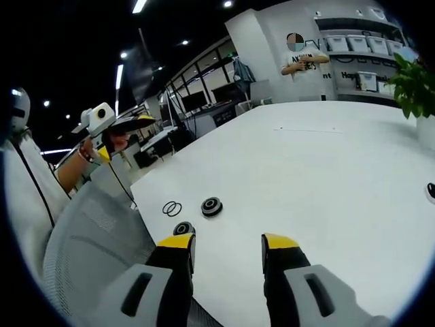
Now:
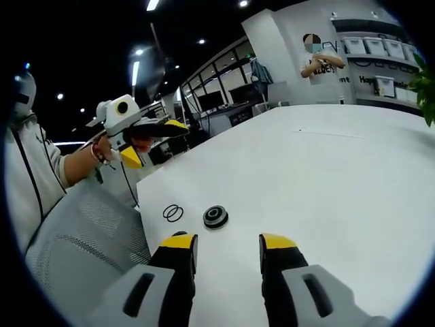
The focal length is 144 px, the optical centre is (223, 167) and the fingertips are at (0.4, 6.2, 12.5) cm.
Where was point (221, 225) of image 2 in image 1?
[217, 213]
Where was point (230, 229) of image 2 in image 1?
[226, 217]
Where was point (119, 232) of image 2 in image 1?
[122, 229]
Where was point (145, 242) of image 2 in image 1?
[149, 237]
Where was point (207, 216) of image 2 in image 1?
[205, 206]
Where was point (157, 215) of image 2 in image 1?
[157, 212]
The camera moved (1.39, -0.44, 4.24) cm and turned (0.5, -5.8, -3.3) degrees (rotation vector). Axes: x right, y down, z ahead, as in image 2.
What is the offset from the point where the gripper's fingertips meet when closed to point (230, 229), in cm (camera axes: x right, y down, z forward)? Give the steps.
Match in image 1: (226, 217)
Lens distortion: too large to triangulate
Depth by eye ≈ 21.5 cm
Right of the camera ≈ 1.1 cm
Down from the camera ≈ 9.8 cm
From the fingertips = (right, down, depth) − fingertips = (1.1, 9.8, 21.5) − (0.4, 6.2, 12.5) = (0.7, 3.6, 9.0) cm
Between the fingers? no
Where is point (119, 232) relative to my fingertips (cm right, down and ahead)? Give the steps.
Match in image 1: (122, 229)
Lens distortion: too large to triangulate
Depth by eye ≈ 22.8 cm
Right of the camera ≈ -22.5 cm
Down from the camera ≈ 14.1 cm
From the fingertips = (right, down, depth) − fingertips = (-22.5, 14.1, 22.8) − (0.4, 6.2, 12.5) = (-22.9, 7.9, 10.3) cm
Between the fingers? no
